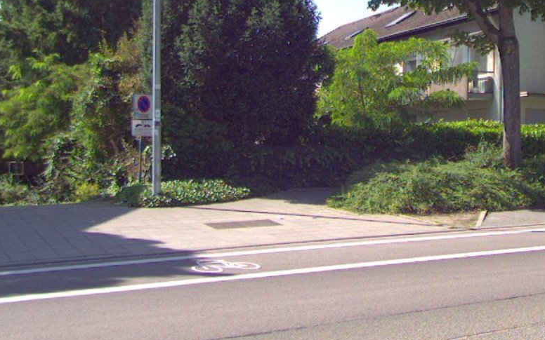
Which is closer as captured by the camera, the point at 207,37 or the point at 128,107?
the point at 207,37

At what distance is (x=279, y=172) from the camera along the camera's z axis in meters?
17.9

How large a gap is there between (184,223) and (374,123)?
365 inches

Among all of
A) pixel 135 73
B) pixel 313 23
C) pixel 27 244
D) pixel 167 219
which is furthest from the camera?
pixel 135 73

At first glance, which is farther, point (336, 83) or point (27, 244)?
point (336, 83)

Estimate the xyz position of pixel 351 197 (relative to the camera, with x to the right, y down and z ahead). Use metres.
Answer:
(1.67, 0.55, 14.52)

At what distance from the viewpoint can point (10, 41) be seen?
33.2m

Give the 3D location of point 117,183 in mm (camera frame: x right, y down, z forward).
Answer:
(-4169, 333, 19119)

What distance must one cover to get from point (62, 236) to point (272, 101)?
789cm

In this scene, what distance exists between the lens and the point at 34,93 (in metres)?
27.1

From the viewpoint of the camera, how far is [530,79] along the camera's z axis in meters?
28.0

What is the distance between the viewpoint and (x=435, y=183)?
14.6 m

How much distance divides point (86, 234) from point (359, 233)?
416 cm

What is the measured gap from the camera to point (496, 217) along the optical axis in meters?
13.1

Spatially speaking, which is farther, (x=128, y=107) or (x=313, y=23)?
(x=128, y=107)

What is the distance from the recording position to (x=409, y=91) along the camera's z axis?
18550 mm

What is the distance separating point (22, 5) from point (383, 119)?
2414 cm

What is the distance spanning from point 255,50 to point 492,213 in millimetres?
6451

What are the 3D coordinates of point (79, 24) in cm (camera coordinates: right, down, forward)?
(-721, -526, 2624)

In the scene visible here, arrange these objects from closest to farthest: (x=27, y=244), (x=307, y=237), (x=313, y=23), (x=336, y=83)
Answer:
(x=27, y=244) < (x=307, y=237) < (x=313, y=23) < (x=336, y=83)

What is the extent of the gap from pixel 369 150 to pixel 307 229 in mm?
8317

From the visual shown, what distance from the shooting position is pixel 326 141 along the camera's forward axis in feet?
61.6

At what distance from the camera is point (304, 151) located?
18077mm
